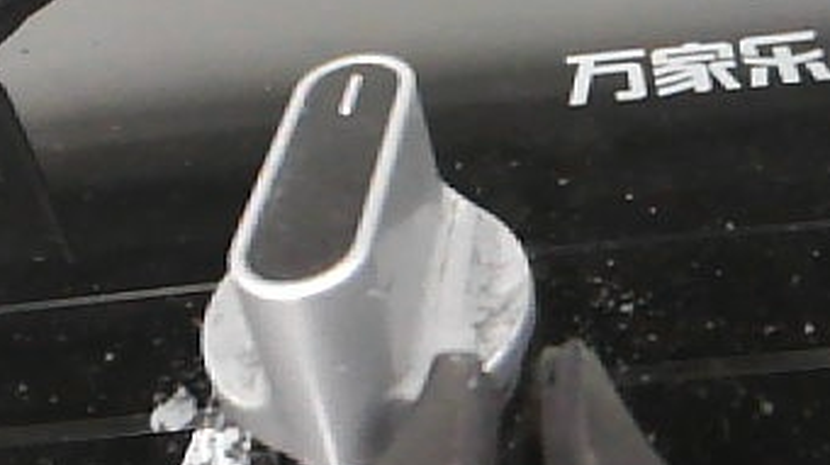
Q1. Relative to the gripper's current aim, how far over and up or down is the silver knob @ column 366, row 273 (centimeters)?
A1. 1.5 centimetres to the left, 1.0 centimetres up.

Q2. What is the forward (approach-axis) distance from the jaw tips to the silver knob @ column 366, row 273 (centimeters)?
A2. Approximately 1.5 centimetres.

